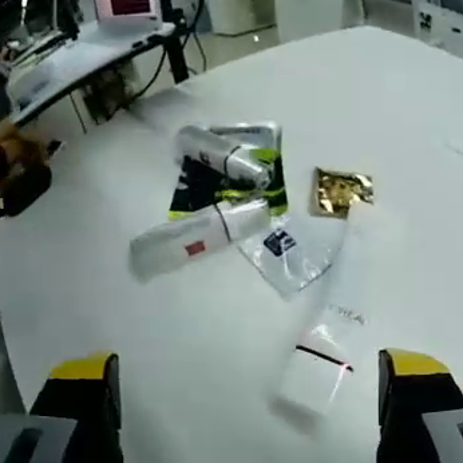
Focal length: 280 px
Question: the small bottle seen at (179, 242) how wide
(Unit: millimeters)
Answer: 34 millimeters

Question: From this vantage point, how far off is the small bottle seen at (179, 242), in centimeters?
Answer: 23 centimeters

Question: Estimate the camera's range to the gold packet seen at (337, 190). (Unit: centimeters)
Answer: 27 centimeters

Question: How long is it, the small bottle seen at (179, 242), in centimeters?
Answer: 13 centimeters

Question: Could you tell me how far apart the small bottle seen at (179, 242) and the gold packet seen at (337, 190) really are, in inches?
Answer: 6 inches

